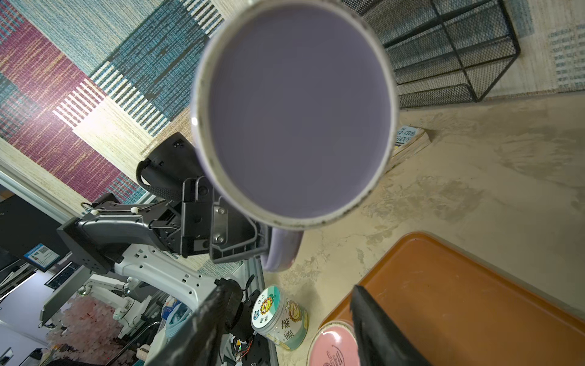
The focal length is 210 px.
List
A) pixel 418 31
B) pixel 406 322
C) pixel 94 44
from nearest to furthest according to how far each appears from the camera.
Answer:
pixel 406 322 < pixel 418 31 < pixel 94 44

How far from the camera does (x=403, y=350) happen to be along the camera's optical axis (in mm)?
59

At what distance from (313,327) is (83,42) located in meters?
0.876

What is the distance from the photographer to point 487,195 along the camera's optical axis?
34.4 centimetres

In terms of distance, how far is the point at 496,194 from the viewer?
0.335 metres

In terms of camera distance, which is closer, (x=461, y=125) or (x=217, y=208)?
(x=217, y=208)

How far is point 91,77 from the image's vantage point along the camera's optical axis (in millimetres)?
574

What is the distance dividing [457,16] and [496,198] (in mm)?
375

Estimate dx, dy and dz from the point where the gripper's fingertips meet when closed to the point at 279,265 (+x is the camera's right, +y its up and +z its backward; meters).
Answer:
(-0.004, 0.007, -0.017)

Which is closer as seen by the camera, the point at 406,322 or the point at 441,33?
the point at 406,322

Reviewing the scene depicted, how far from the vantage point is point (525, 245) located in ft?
0.883

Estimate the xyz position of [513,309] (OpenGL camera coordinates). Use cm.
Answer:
(26.0, -14.0, -23.7)

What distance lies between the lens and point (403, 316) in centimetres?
30.8

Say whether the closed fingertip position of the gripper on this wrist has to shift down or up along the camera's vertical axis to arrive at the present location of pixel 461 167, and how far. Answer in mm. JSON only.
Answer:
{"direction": "up", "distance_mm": 75}

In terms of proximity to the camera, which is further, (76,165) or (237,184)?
(76,165)

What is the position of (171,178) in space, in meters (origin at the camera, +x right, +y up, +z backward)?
(-0.134, 0.002, -0.236)

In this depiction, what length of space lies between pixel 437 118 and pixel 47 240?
124.7cm

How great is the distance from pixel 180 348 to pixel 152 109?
2.392ft

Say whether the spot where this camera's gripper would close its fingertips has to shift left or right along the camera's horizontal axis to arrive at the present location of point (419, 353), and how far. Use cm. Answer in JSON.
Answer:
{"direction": "right", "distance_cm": 3.9}

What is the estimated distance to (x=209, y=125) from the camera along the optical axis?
0.206ft

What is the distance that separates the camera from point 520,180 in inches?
12.76

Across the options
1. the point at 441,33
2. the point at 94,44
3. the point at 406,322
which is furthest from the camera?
the point at 94,44

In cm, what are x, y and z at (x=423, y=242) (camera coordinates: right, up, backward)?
(23.6, -10.3, -36.1)

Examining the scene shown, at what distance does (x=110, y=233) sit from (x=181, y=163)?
0.786 feet

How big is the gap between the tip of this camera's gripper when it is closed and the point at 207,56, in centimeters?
9.4

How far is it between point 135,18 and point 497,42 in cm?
87.4

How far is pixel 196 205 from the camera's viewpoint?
17.8 centimetres
